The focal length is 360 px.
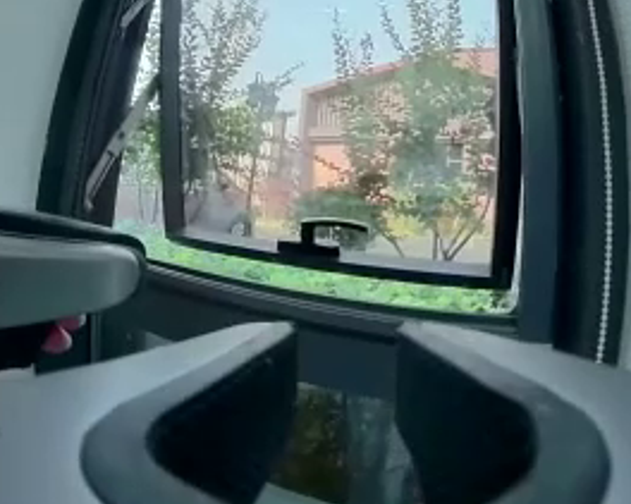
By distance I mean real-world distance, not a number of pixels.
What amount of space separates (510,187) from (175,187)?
0.634m

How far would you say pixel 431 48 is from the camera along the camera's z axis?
47.0 cm

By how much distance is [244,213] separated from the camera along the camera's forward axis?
2.280ft

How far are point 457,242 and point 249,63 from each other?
48.6 centimetres

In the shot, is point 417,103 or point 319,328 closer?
point 319,328

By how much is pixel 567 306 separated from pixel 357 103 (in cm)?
42.3

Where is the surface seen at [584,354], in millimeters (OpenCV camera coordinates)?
(211, 95, 256)

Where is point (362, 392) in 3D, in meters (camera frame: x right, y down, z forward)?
(0.047, 0.149, 0.384)

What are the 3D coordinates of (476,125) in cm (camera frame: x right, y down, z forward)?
(24.1, -17.9, 47.8)

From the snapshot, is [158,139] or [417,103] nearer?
[417,103]

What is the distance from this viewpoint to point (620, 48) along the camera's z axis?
209mm

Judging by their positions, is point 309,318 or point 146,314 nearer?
point 309,318

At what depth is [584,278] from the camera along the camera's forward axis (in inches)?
10.13

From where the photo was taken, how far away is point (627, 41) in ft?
0.647

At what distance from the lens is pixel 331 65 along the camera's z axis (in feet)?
1.780

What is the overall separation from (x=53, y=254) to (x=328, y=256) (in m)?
0.527

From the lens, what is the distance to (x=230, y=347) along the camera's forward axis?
3.89 inches

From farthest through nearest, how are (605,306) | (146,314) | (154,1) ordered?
(154,1), (146,314), (605,306)

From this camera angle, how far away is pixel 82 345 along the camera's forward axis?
64.8 centimetres

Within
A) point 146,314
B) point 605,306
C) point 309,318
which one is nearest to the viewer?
point 605,306

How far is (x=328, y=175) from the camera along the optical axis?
0.602 meters

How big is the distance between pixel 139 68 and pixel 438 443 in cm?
77.2

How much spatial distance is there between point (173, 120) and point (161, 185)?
0.472 ft
